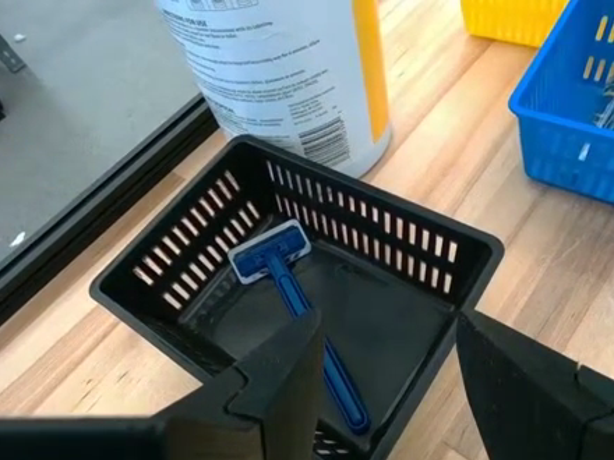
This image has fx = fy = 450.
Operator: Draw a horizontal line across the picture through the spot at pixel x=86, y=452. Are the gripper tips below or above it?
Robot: Above.
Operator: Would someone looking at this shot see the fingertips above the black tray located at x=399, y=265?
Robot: No.
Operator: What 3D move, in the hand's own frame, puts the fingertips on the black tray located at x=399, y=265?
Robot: Right: 1.4 centimeters, then down: 2.9 centimeters, then forward: 12.1 centimeters.
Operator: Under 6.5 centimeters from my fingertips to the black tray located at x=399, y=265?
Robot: No.
